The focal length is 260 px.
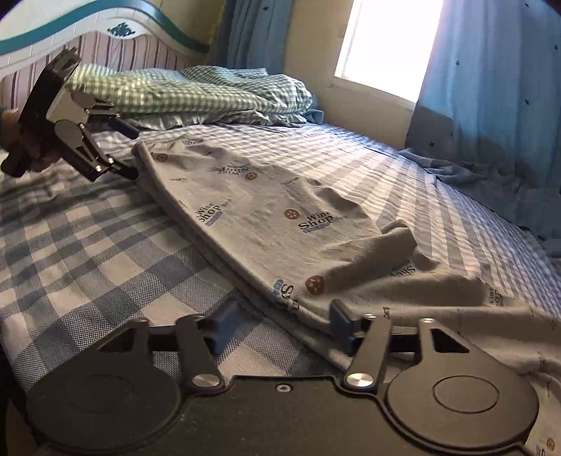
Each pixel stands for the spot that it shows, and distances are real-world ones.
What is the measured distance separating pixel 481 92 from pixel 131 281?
1.536 meters

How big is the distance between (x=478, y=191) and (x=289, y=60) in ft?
4.108

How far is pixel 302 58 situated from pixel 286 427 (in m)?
1.655

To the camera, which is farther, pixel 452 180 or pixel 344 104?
pixel 344 104

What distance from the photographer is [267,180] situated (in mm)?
348

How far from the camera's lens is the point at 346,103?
128.6 cm

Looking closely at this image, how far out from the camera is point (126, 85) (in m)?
0.491

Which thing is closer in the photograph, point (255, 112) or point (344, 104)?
point (255, 112)

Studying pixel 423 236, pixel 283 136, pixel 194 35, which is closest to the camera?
pixel 423 236

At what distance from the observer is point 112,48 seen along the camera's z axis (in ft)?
2.554

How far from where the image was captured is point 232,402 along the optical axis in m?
0.050

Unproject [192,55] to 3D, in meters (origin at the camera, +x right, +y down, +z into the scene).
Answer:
(-0.583, -1.191, 1.291)

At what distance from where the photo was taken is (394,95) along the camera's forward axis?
1.151 meters

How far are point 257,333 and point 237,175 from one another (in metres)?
0.249

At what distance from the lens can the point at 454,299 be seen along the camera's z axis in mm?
221

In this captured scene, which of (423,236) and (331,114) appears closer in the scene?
(423,236)

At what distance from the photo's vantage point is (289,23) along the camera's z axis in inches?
46.33

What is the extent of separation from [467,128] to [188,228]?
141.9 centimetres

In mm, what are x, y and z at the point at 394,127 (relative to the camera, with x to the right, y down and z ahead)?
(591, -612, 1220)

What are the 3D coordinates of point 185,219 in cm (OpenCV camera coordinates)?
(-9.6, -2.2, 24.2)

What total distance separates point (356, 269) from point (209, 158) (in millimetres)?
286

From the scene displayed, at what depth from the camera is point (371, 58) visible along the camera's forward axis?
3.852ft

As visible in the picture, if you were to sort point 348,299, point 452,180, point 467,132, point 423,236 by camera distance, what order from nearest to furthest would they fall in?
1. point 348,299
2. point 423,236
3. point 452,180
4. point 467,132
